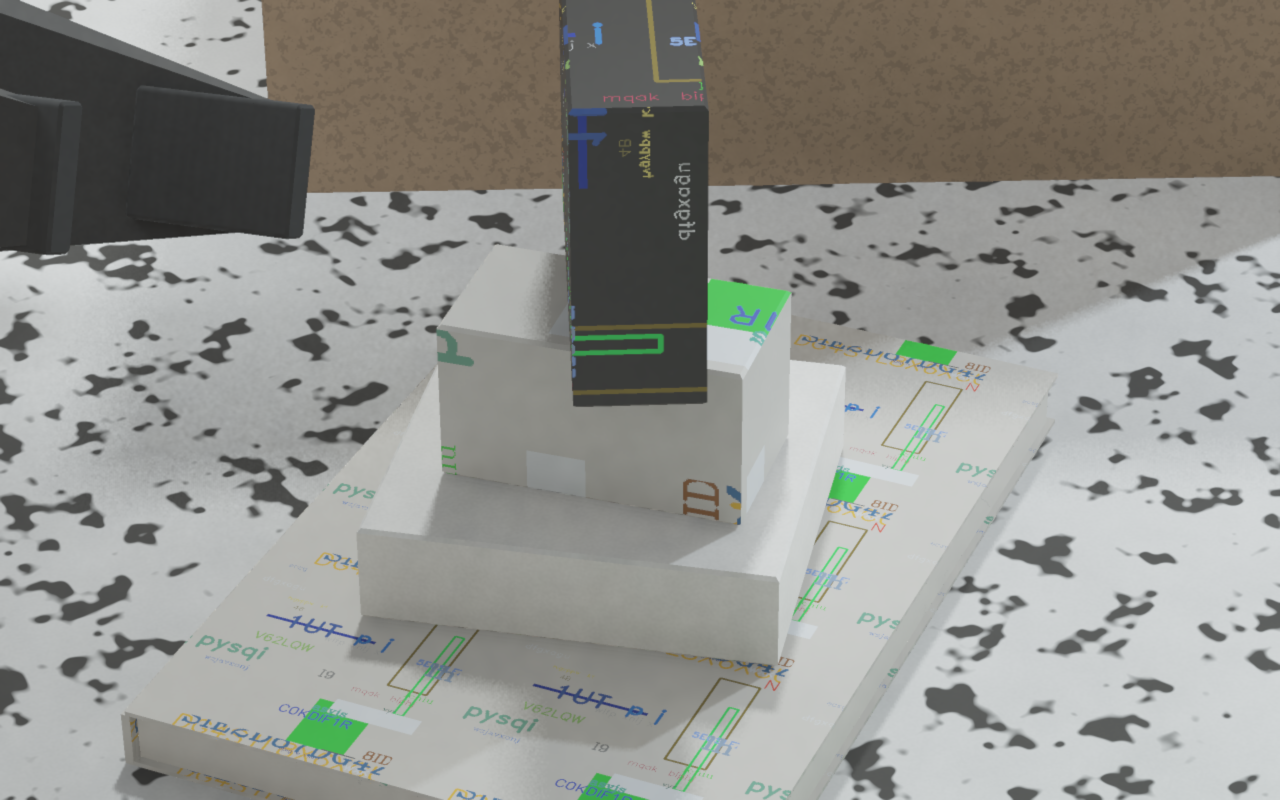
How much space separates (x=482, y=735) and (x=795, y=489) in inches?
3.42

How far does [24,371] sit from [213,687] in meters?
0.155

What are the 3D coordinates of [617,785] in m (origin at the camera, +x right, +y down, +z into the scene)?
(-0.004, 0.076, 0.735)

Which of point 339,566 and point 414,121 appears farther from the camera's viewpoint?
point 414,121

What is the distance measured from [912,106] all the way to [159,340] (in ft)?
0.659

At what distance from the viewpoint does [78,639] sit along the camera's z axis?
0.799 m

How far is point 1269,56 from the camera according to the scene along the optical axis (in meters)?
0.947

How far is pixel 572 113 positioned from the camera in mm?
705

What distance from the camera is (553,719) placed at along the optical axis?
0.753m

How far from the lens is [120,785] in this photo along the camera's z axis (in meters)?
0.757

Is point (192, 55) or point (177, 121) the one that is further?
point (192, 55)

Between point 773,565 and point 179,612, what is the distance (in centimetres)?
13.6

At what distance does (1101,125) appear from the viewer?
957 mm

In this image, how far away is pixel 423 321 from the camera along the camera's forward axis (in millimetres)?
908

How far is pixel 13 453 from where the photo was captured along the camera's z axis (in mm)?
860

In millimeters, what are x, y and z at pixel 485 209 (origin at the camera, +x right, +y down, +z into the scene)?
(-39, -48, 954)

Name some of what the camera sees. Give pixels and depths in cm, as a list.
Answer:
- box (608, 447): 77.0 cm

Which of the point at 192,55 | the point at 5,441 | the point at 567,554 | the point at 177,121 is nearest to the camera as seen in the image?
the point at 177,121
